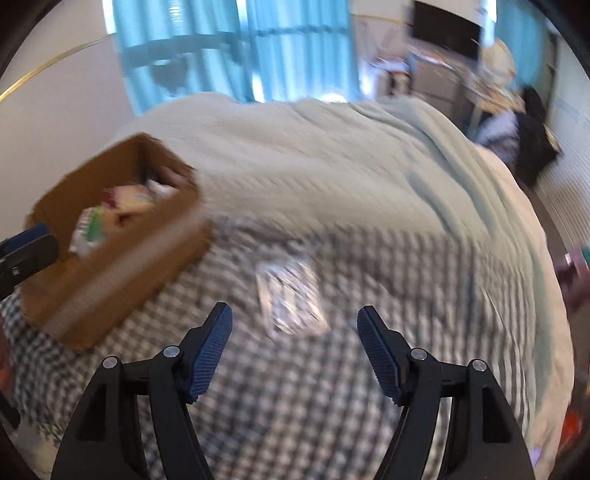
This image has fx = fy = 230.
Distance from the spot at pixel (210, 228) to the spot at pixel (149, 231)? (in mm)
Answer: 102 mm
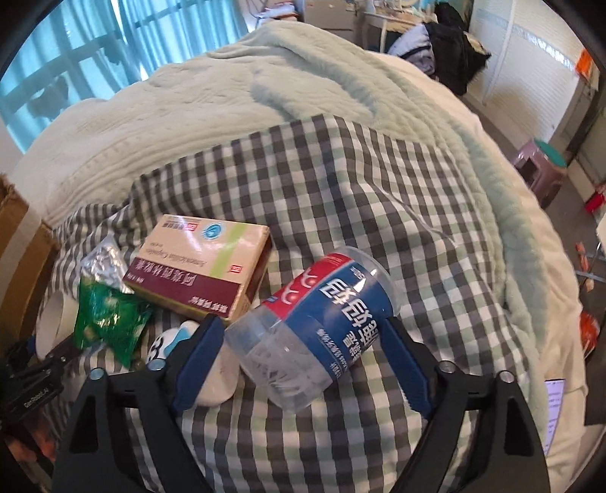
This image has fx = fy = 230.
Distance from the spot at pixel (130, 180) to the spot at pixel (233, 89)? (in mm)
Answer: 204 mm
